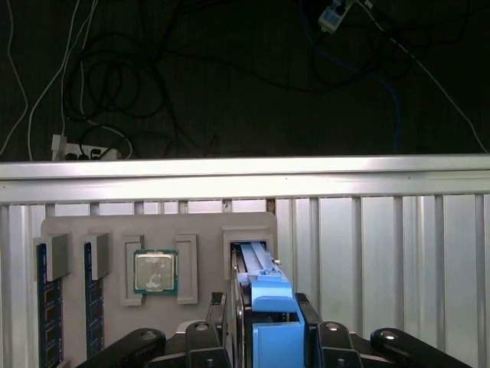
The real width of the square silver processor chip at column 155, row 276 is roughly 3.4 centimetres.
